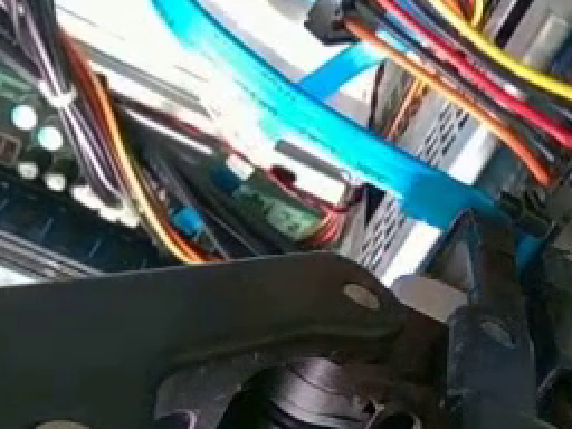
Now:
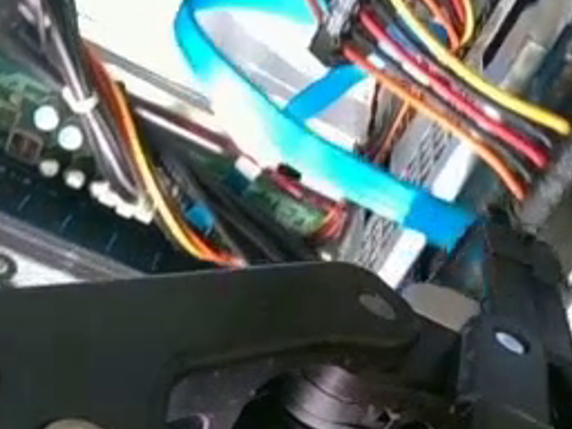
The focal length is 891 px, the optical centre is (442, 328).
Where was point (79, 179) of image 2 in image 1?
[60, 183]
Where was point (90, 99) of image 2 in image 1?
[68, 93]
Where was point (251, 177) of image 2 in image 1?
[243, 177]
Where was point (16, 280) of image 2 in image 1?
out of view
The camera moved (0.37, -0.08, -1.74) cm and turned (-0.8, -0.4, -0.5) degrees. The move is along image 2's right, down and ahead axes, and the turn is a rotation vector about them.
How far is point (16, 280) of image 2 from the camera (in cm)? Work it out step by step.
Match in image 1: out of view, so can't triangulate
Depth ≈ 34.3 cm
